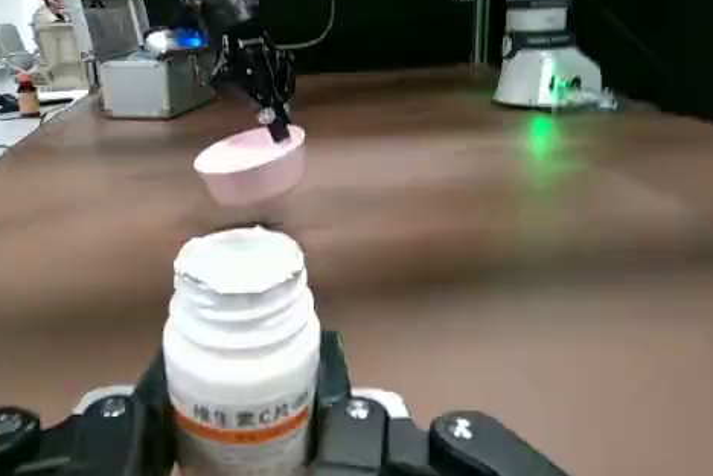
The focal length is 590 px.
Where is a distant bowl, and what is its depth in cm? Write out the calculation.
Pixel: (249, 165)
Edges: (204, 183), (304, 149)
Apparent size = sqrt((304 - 204)^2 + (183 - 149)^2) = 106 px
Physical size ≈ 11.3 cm
Distance = focal length * physical size / apparent size = 590 * 11.3 / 106 = 62.9 cm
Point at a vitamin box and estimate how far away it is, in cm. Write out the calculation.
Pixel: (241, 380)
Edges: (165, 371), (317, 371)
Apparent size = 317 - 165 = 152 px
Physical size ≈ 3.1 cm
Distance = focal length * physical size / apparent size = 590 * 3.1 / 152 = 12.0 cm
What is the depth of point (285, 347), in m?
0.116
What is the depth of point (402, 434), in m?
0.108
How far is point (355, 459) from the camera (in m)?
0.092
